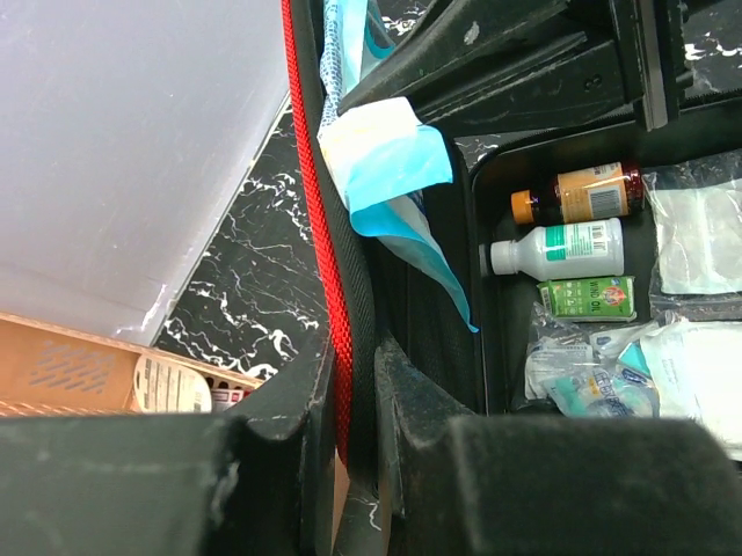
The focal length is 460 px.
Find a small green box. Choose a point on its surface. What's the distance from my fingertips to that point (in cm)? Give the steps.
Where the fingertips would meet: pixel (357, 338), depth ≈ 14.9 cm
Small green box: pixel (588, 300), depth ≈ 34.7 cm
Forward = object depth - fingertip depth = 34.7 - 14.9 = 19.8 cm
Right of the fingertips ≈ 17.5 cm
Down from the fingertips ≈ -0.4 cm
Distance = √(forward² + right² + down²) = √(19.8² + 17.5² + (-0.4)²) = 26.4 cm
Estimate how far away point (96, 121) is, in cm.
48.7
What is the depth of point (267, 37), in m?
0.61
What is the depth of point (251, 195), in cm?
60.7
